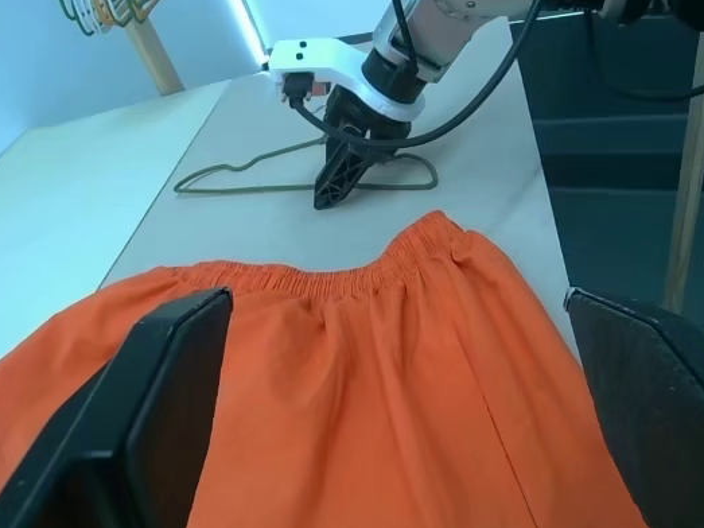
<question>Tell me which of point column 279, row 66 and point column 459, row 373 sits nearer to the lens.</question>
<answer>Pretty sure it's point column 459, row 373.</answer>
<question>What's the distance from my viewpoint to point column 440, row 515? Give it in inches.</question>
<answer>Estimated at 8.8 inches.</answer>
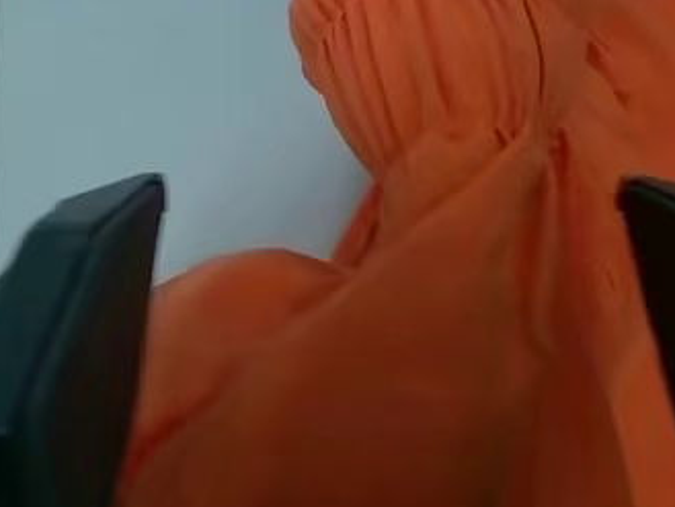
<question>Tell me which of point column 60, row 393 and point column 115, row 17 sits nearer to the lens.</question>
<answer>Pretty sure it's point column 60, row 393.</answer>
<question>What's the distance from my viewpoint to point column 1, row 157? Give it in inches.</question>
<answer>Estimated at 12.7 inches.</answer>
